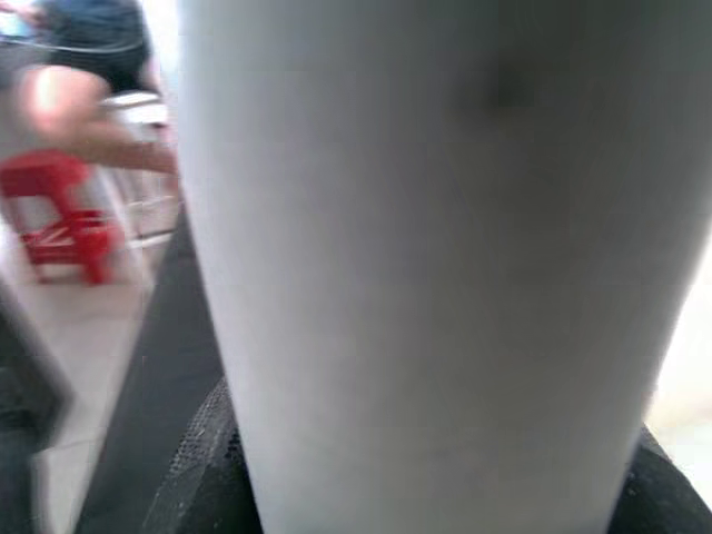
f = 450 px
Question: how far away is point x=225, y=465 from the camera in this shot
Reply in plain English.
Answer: I'd estimate 6.2 centimetres.

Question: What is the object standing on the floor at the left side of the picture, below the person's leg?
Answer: A red stool

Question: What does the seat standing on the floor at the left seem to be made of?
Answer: It seems to be made of plastic.

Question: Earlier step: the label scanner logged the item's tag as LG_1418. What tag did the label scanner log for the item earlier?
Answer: The label scanner logged the tag LG_1418.

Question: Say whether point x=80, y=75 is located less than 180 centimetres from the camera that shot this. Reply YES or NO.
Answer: YES

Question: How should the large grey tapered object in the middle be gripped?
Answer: Grip it gently and evenly on both sides, since its surface looks smooth and may slip.

